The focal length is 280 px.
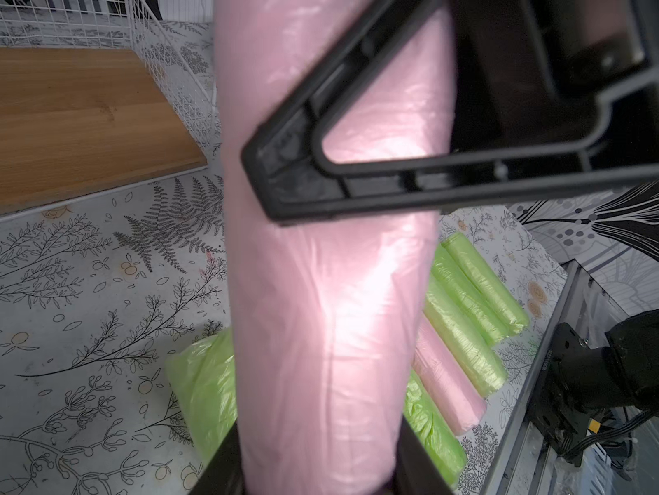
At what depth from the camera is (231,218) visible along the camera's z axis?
0.053 meters

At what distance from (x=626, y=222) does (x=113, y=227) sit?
2.702ft

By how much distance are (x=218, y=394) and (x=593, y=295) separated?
711 mm

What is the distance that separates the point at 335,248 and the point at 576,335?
59.2 centimetres

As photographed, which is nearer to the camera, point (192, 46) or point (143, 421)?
point (143, 421)

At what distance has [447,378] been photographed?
0.277 metres

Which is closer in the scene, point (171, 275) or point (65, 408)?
point (65, 408)

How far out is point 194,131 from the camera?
1.126 ft

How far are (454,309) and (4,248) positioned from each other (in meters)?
0.416

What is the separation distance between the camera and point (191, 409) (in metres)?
0.171

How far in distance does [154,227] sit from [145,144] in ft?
0.303

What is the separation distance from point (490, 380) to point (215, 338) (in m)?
0.279

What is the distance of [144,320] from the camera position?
0.734 ft

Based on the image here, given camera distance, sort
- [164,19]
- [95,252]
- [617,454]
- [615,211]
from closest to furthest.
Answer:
[95,252] < [617,454] < [164,19] < [615,211]

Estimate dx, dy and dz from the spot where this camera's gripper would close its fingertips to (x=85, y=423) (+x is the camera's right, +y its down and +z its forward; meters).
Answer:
(-0.163, 0.061, 0.086)

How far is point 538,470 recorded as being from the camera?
32.6cm

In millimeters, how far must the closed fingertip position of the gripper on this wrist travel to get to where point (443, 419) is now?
210

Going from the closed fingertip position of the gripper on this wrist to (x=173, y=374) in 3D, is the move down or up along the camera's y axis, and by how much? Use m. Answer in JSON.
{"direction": "down", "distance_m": 0.027}

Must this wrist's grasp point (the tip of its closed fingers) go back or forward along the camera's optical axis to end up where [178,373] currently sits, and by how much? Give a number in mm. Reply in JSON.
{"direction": "forward", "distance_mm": 81}

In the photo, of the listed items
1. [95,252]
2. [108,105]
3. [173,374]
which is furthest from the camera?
[108,105]

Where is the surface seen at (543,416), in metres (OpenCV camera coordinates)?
(0.260, 0.193, 0.353)

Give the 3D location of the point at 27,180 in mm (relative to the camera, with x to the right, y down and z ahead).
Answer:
(-259, -54, 225)

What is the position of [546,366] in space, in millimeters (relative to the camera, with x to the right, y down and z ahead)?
(305, 157, 409)

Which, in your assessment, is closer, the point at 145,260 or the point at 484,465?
the point at 145,260

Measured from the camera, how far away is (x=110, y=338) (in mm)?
209

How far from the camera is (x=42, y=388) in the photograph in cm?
17.9

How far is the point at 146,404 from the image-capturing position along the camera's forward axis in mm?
199
